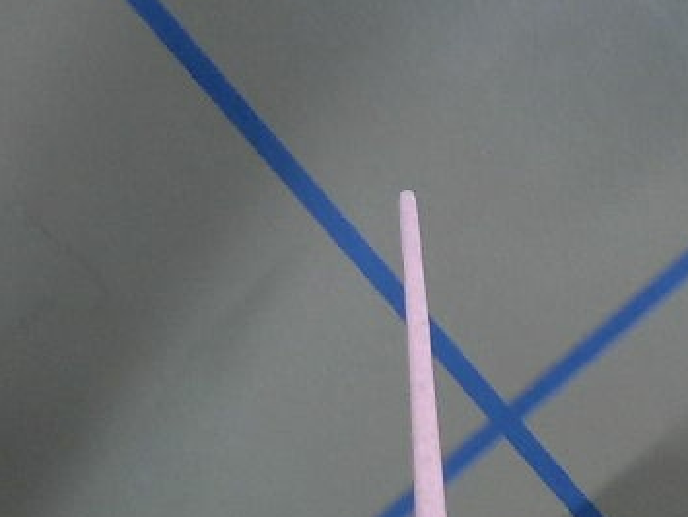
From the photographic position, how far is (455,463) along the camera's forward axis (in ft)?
1.318

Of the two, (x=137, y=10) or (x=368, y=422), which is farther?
(x=368, y=422)

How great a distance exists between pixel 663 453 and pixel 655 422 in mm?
16

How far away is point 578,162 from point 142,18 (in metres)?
0.193

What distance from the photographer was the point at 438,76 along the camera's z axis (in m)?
0.382

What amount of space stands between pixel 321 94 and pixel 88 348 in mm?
147

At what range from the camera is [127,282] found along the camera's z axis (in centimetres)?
38.5

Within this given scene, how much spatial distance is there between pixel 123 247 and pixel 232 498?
12.0 cm

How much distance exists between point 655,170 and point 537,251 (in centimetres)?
6.3

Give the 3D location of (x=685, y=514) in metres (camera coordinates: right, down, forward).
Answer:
(0.159, 0.119, 0.410)

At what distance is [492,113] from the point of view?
0.385 meters

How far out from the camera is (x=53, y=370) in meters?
0.387

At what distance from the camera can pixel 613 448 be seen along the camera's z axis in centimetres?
40.5

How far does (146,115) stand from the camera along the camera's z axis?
0.377m

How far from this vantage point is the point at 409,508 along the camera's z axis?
403 mm

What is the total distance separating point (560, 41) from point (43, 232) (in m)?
0.232

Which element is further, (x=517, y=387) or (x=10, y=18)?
(x=517, y=387)

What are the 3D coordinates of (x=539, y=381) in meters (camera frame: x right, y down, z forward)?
(0.088, 0.055, 0.399)

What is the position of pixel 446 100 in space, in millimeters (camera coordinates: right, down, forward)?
(43, -67, 383)

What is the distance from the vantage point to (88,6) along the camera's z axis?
1.217 ft
